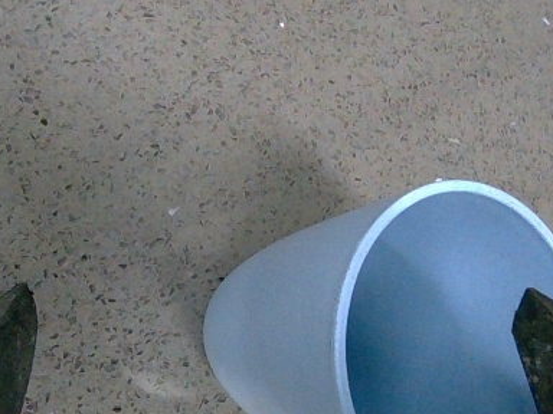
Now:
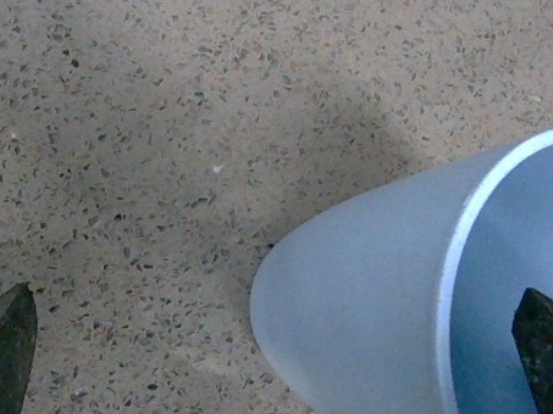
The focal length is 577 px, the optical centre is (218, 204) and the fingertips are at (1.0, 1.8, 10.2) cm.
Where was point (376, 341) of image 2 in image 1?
[298, 364]
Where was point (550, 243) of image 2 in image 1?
[451, 271]
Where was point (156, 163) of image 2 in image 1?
[117, 208]
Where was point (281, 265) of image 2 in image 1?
[229, 296]
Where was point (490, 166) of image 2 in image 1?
[378, 214]
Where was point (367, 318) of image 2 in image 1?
[292, 344]
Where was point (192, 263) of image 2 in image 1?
[151, 296]
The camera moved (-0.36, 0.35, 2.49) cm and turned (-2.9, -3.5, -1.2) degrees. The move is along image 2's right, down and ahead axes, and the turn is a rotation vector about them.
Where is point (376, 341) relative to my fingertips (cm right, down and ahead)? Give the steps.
In image 1: (298, 364)
Lens distortion: small
Without the rotation = (298, 364) rotated by (2.9, 3.5, 1.2) degrees = (330, 336)
Parallax in x = 330 - 376 = -46 px
Pixels from centre = 330 - 218 = 112 px
Depth = (focal length × move right - pixels from centre × move ahead) / parallax = (577 × (-0.36) - 112 × 2.49) / (-46) = (-207.72 - 278.88) / (-46) = -486.6 / (-46) = 10.6 cm
Right of the camera = (x - centre x) × depth / focal length = (376 - 218) × 10.6 / 577 = 2.9 cm
Down from the camera = (y - centre y) × depth / focal length = (341 - 204) × 10.6 / 577 = 2.5 cm
From the fingertips = (right, down, depth) - fingertips = (2.9, 2.5, 10.6) - (1.0, 1.8, 10.2) = (1.9, 0.7, 0.4) cm
Would closing now pinch that exact spot? yes
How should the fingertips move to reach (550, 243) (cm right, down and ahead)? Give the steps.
In image 1: (451, 271)
Lens distortion: small
Without the rotation = (451, 271) rotated by (2.9, 3.5, 1.2) degrees = (491, 248)
Parallax in x = 491 - 550 = -59 px
Pixels from centre = 491 - 218 = 273 px
Depth = (focal length × move right - pixels from centre × move ahead) / parallax = (577 × (-0.36) - 273 × 2.49) / (-59) = (-207.72 - 679.77) / (-59) = -887.49 / (-59) = 15.0 cm
Right of the camera = (x - centre x) × depth / focal length = (550 - 218) × 15.0 / 577 = 8.6 cm
Down from the camera = (y - centre y) × depth / focal length = (243 - 204) × 15.0 / 577 = 1.0 cm
From the fingertips = (right, down, depth) - fingertips = (8.6, 1.0, 15.0) - (1.0, 1.8, 10.2) = (7.6, -0.8, 4.8) cm
Would closing now pinch that exact spot? no
